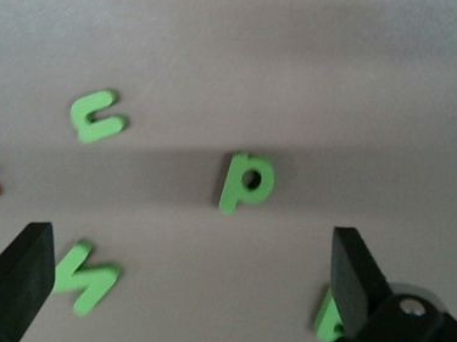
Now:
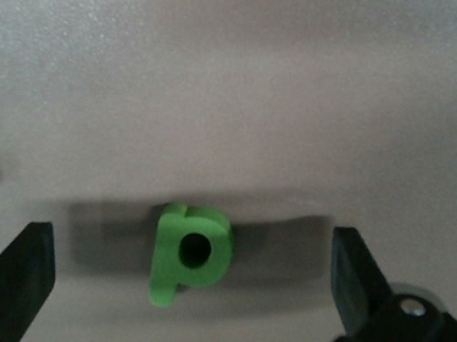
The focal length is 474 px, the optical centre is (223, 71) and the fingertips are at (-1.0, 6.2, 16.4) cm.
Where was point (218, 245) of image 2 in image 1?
[266, 178]
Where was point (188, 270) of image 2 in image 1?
[245, 192]
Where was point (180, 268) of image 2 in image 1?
[241, 190]
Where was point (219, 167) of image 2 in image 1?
[271, 132]
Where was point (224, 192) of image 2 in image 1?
[272, 147]
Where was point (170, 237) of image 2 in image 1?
[236, 171]
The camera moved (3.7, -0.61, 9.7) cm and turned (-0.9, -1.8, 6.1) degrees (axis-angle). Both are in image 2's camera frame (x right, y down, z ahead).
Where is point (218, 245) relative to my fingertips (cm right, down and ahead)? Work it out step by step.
Match in image 1: (266, 178)
Lens distortion: small
With the camera's turn undone = (266, 178) rotated by (0.9, 1.8, -6.1) degrees = (292, 165)
Parallax in y = 165 - 245 = -80 px
Pixels from centre = 165 - 71 = 94 px
Depth = (focal length * move down - pixels from centre * move ahead) / parallax = (474 * (-0.61) - 94 * 9.7) / (-80) = (-289.14 - 911.8) / (-80) = -1200.94 / (-80) = 15.0 cm
Right of the camera = (x - centre x) * depth / focal length = (218 - 223) * 15.0 / 474 = -0.2 cm
Down from the camera = (y - centre y) * depth / focal length = (245 - 71) * 15.0 / 474 = 5.5 cm
From the fingertips = (right, down, depth) - fingertips = (-0.2, 5.5, 15.0) - (-1.0, 6.2, 16.4) = (0.8, -0.7, -1.4) cm
Between the fingers? yes
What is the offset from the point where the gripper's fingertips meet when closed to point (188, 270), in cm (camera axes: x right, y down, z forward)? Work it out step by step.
Match in image 1: (245, 192)
Lens distortion: small
With the camera's turn undone = (245, 192) rotated by (0.9, 1.8, -6.1) degrees = (272, 181)
Parallax in y = 181 - 270 = -89 px
Pixels from centre = 181 - 71 = 110 px
Depth = (focal length * move down - pixels from centre * move ahead) / parallax = (474 * (-0.61) - 110 * 9.7) / (-89) = (-289.14 - 1067) / (-89) = -1356.14 / (-89) = 15.2 cm
Right of the camera = (x - centre x) * depth / focal length = (188 - 223) * 15.2 / 474 = -1.1 cm
Down from the camera = (y - centre y) * depth / focal length = (270 - 71) * 15.2 / 474 = 6.4 cm
From the fingertips = (right, down, depth) - fingertips = (-1.1, 6.4, 15.2) - (-1.0, 6.2, 16.4) = (-0.1, 0.2, -1.2) cm
Between the fingers? yes
